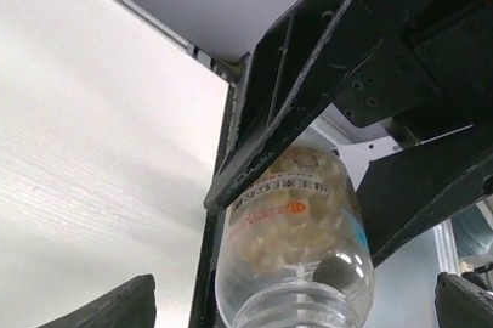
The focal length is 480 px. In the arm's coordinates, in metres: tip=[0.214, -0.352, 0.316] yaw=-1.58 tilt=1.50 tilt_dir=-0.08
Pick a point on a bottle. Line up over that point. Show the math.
Bottle: pixel (293, 287)
Spot straight below the gripper: (295, 283)
Error right in the picture ~ -0.011 m
Error up in the picture ~ -0.008 m
Picture right, in the arm's axes = (cos(yaw), sin(yaw)) = (cos(-1.58), sin(-1.58)) = (-0.009, -1.000)
Picture up, in the arm's axes = (-sin(yaw), cos(yaw)) = (1.000, -0.009)
Move = error right * picture right + error up * picture up = -0.011 * (-0.009, -1.000) + (-0.008) * (1.000, -0.009) = (-0.008, 0.011) m
Target = tip + move = (0.214, -0.352) + (-0.008, 0.011) = (0.206, -0.341) m
Length of the move = sqrt((-0.008)**2 + 0.011**2) = 0.014 m
Already lined up (within 0.02 m)? 0.014 < 0.02, so yes
